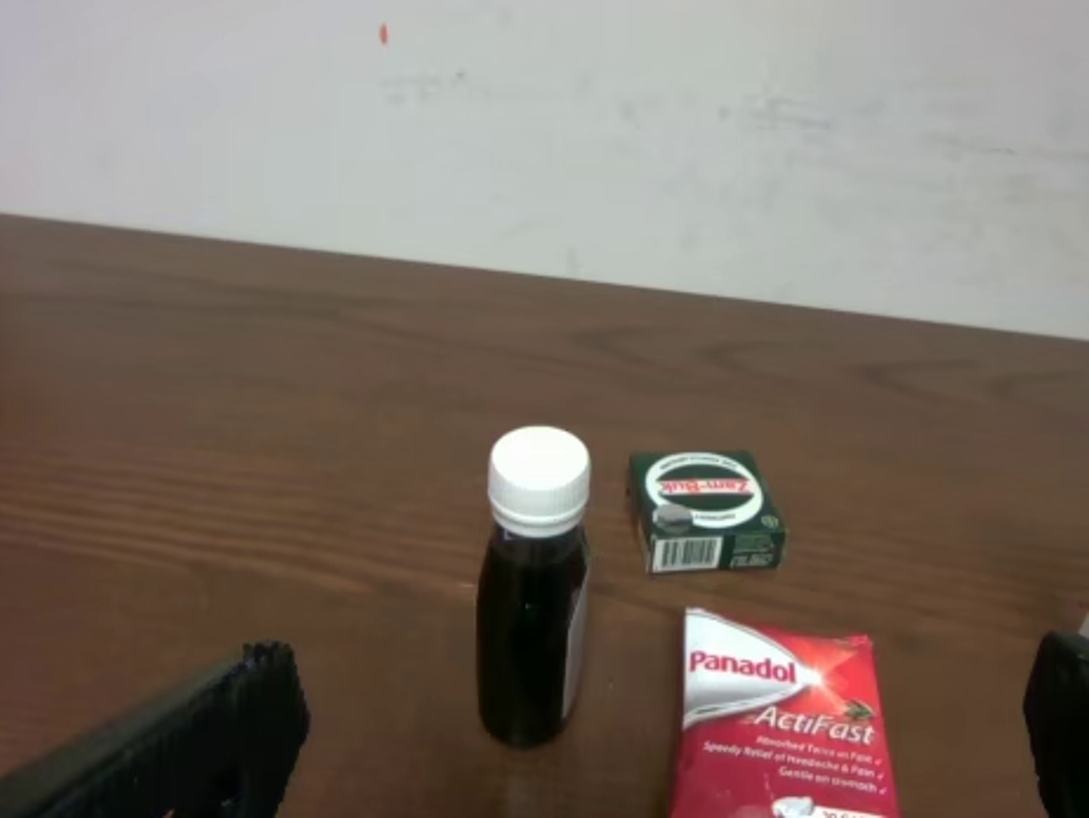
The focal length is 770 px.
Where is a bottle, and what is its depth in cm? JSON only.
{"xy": [533, 578], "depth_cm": 22.9}
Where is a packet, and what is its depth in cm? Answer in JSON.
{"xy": [786, 767], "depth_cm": 23.3}
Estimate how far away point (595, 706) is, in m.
0.28
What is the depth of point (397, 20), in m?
0.52
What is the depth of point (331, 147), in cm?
57.2
